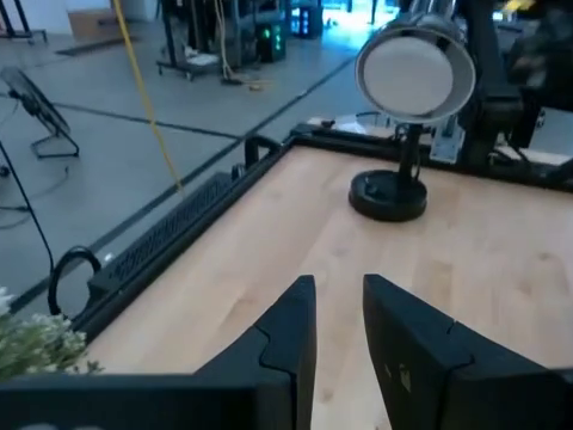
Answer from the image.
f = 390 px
Q: Give me the depth of the point at column 93, row 108. Round it. Use a full sentence.
A: The point at column 93, row 108 has a depth from the camera of 3.6 m.
Q: Give me the depth of the point at column 337, row 77. Round it. Use a full sentence.
A: The point at column 337, row 77 has a depth from the camera of 4.4 m.
Q: Give me the depth of the point at column 100, row 172. Round it. Use a full sentence.
A: The point at column 100, row 172 has a depth from the camera of 2.5 m.
Q: Give me the depth of the point at column 485, row 311. Round it. Use a full sentence.
A: The point at column 485, row 311 has a depth from the camera of 0.4 m.
Q: Give me the depth of the point at column 165, row 49. Round it. Use a full sentence.
A: The point at column 165, row 49 has a depth from the camera of 5.1 m.
Q: Give me the depth of the point at column 42, row 288. Round it. Use a full sentence.
A: The point at column 42, row 288 has a depth from the camera of 1.6 m.
Q: Work out how far the point at column 100, row 172 is from the point at column 165, row 49. Round it. Use a full sentence.
A: The 3D distance between the point at column 100, row 172 and the point at column 165, row 49 comes to 3.2 m.
